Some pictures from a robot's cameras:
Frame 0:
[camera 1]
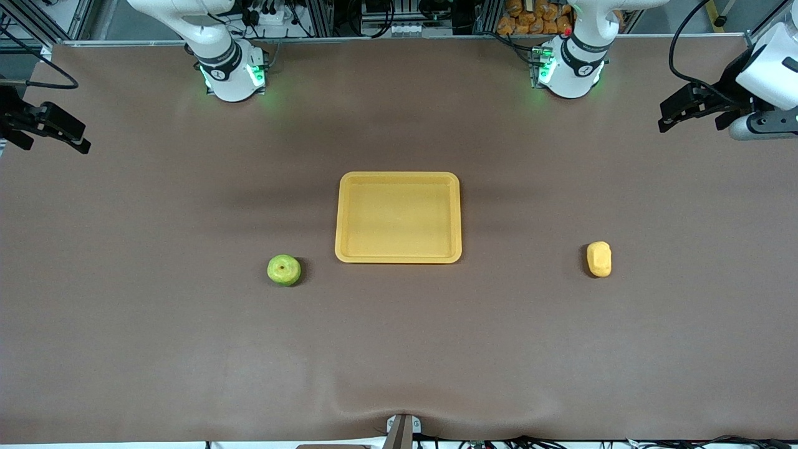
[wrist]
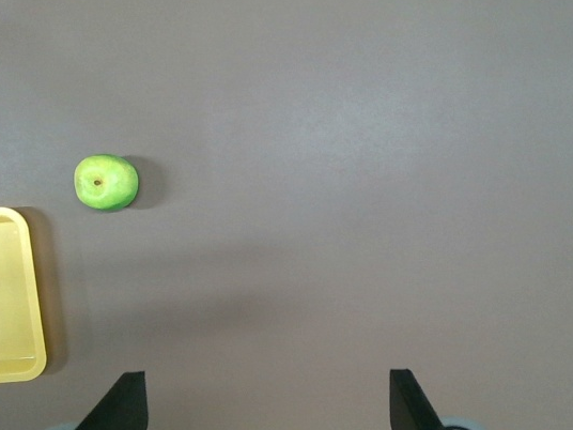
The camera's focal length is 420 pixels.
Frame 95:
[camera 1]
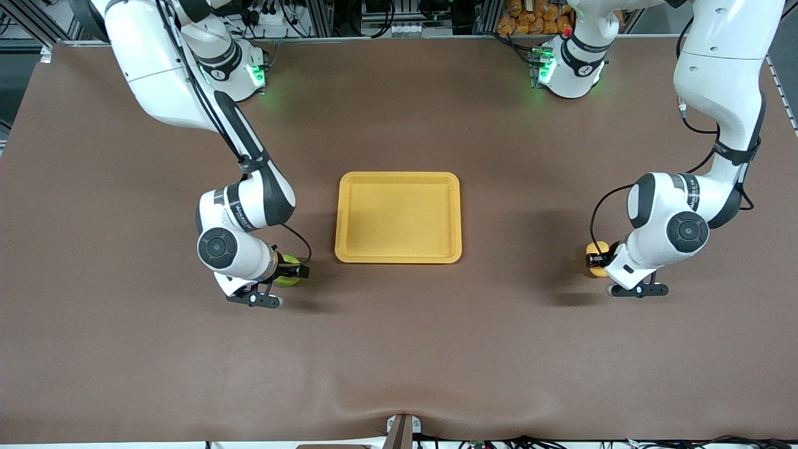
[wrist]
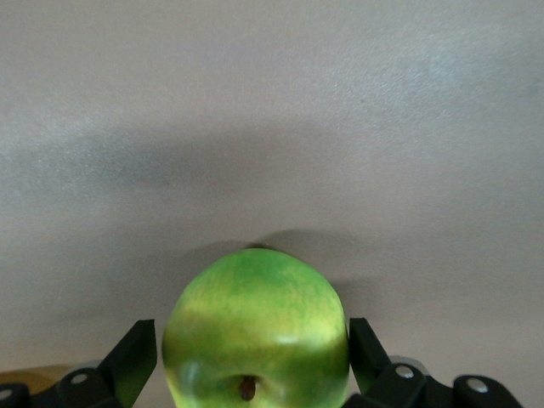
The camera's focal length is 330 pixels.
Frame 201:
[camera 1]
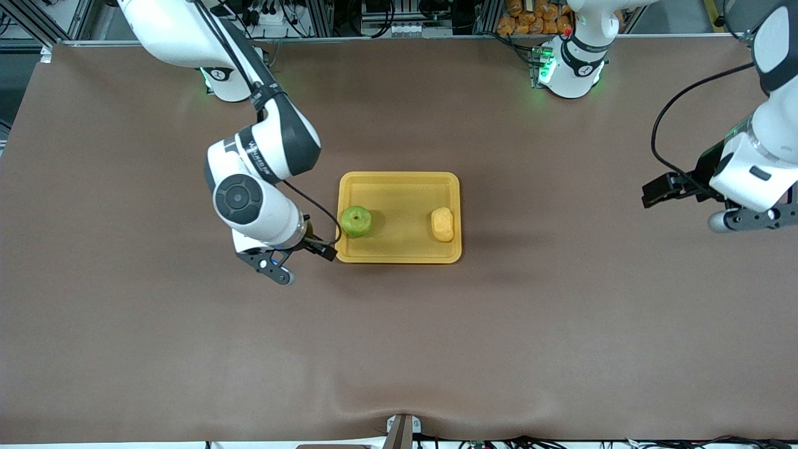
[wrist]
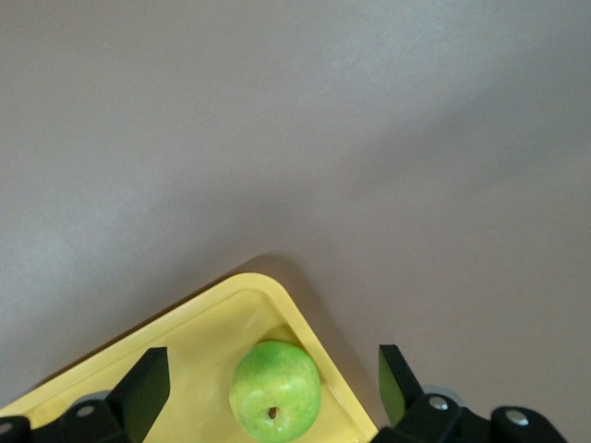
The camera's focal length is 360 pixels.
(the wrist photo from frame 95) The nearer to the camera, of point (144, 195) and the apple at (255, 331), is the apple at (255, 331).
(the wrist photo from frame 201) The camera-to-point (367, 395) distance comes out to 37.7 centimeters.
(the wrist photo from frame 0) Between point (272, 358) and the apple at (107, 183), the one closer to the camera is the apple at (107, 183).
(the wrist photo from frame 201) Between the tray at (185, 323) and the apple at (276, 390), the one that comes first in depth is the apple.
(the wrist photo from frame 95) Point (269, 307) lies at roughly 12.5 centimeters from the camera.
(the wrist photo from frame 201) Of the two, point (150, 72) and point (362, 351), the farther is point (362, 351).
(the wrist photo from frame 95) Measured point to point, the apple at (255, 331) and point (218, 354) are 1.6 centimeters apart.
